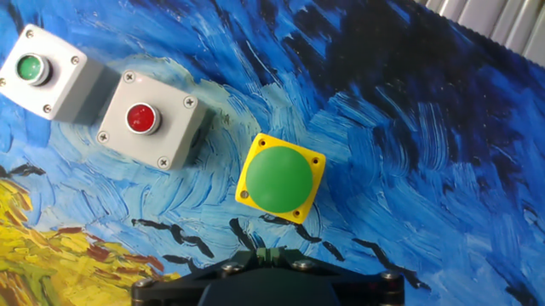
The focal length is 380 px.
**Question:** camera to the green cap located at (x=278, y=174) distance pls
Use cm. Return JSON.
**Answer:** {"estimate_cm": 34.1}

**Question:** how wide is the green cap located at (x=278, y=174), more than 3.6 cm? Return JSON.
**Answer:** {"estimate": true}

